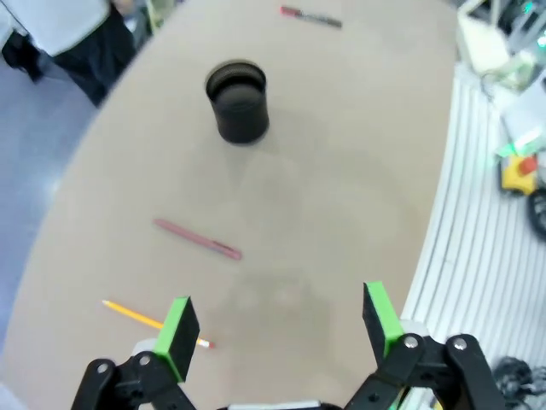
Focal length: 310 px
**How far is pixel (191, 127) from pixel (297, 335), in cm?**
36.0 centimeters

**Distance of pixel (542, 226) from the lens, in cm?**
The depth is 54.2 centimeters.

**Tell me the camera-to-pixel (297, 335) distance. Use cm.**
Its depth is about 40.4 centimeters.

